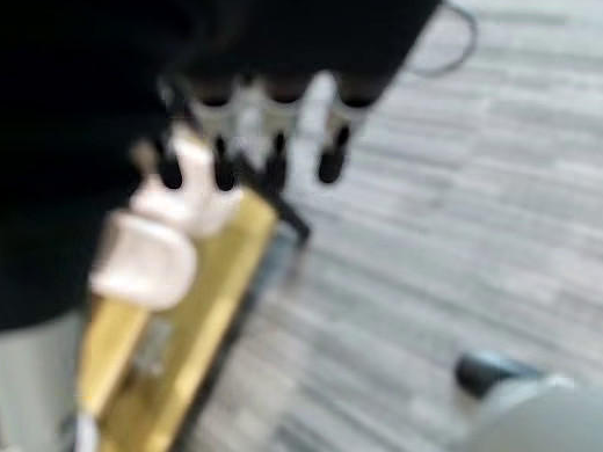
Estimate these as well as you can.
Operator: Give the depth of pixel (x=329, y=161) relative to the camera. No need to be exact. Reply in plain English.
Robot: Approximately 148 millimetres.
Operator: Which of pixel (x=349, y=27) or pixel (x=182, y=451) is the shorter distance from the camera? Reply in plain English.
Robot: The nearer one is pixel (x=349, y=27).
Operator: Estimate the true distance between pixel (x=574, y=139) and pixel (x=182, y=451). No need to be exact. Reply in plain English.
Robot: Estimated: 813 millimetres.
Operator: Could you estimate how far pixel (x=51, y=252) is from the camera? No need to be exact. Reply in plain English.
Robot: Its depth is about 71 millimetres.
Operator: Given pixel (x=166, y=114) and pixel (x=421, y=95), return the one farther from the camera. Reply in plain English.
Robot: Looks like pixel (x=421, y=95).
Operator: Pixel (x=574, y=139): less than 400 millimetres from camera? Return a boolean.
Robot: false
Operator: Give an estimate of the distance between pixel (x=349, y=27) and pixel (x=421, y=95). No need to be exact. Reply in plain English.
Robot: roughly 682 millimetres
